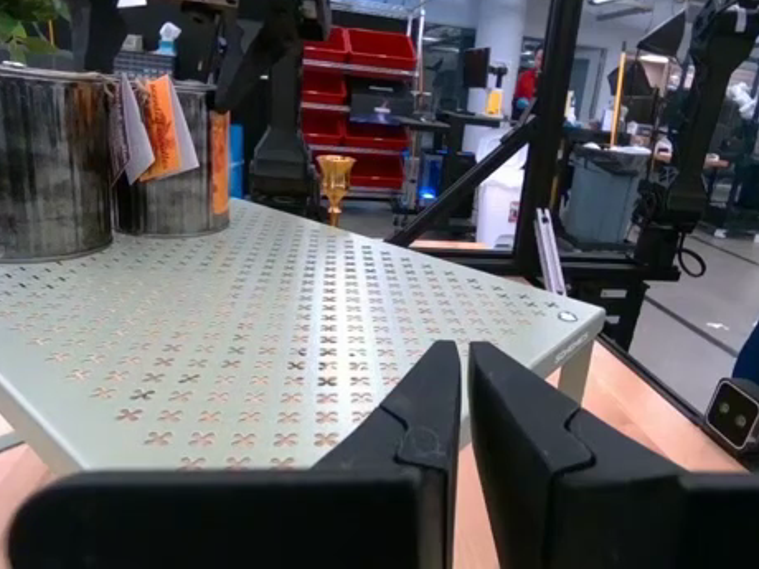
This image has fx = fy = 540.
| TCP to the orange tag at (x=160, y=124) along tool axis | 20.8 centimetres |
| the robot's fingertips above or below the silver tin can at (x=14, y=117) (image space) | below |
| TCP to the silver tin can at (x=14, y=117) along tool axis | 15.8 centimetres |
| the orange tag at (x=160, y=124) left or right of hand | left |
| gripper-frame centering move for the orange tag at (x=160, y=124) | 15.3 centimetres left; 3.4 centimetres up |
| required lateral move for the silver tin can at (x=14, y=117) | left |
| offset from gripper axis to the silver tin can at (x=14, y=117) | 19.8 centimetres left; 4.1 centimetres up |
